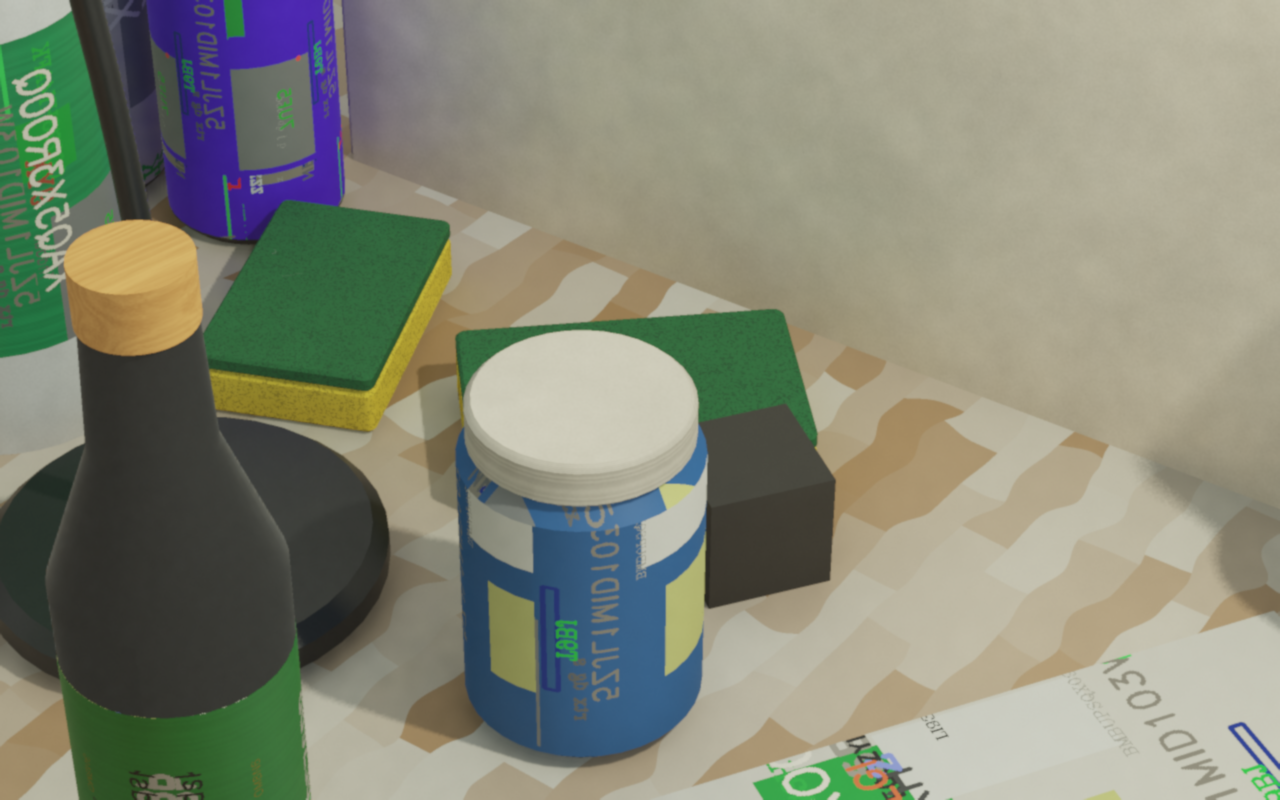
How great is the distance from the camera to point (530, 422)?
818 mm

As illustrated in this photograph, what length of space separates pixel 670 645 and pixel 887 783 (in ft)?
0.253

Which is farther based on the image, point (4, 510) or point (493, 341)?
point (493, 341)

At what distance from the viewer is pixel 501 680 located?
2.812ft

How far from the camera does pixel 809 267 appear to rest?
1028 millimetres

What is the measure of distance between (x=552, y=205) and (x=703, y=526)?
10.41 inches

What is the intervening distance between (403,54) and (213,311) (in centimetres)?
12.1

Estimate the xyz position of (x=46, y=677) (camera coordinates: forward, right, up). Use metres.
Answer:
(0.899, -0.181, -0.085)

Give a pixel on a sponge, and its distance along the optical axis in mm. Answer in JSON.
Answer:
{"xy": [327, 314], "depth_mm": 1009}

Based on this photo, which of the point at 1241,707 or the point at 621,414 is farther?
the point at 1241,707

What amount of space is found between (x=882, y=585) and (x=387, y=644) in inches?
6.21

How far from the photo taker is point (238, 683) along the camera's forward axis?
2.364 feet

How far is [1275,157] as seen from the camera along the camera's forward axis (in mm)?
896

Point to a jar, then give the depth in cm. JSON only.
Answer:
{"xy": [582, 542], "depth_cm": 81.4}

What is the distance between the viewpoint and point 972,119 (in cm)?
95.4

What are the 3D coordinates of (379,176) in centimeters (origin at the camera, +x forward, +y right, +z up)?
(112.3, -9.9, 8.5)

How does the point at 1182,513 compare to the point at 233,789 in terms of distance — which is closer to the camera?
the point at 233,789

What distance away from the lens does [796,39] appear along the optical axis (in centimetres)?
97.8

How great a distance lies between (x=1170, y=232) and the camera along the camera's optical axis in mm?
933
